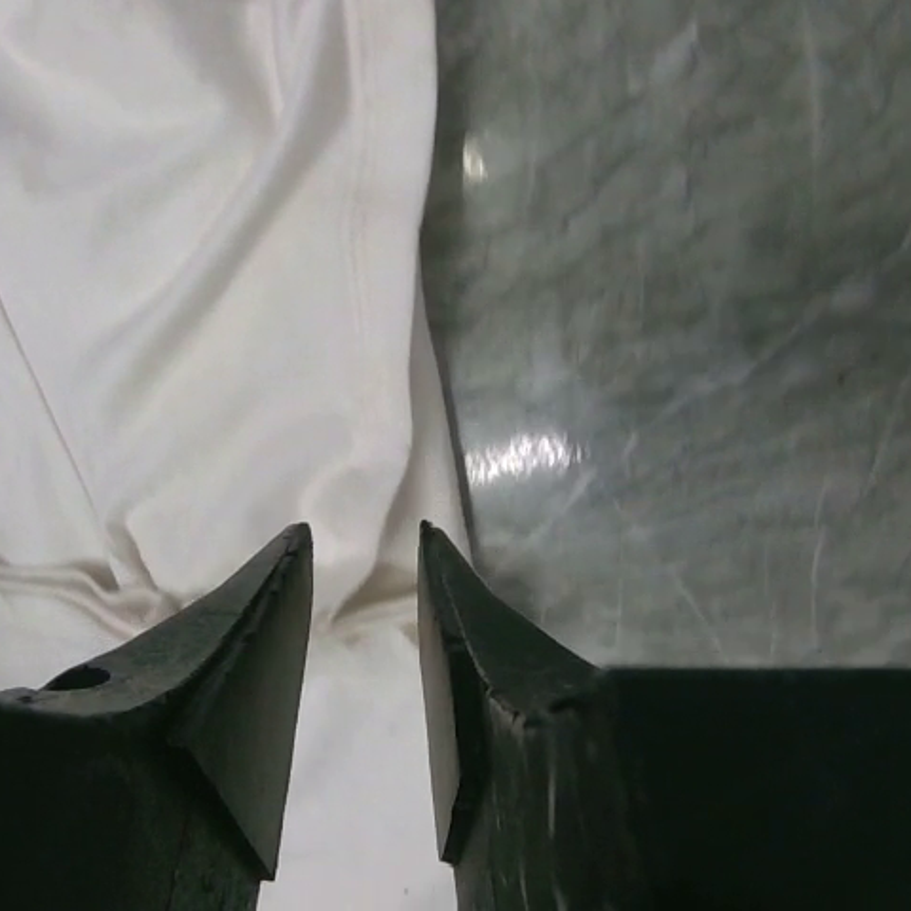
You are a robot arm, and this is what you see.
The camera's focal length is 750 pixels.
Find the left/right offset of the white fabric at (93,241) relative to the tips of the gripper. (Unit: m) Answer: Left 0.088 meters.
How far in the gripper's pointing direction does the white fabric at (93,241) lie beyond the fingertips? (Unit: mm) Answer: About 116 millimeters.
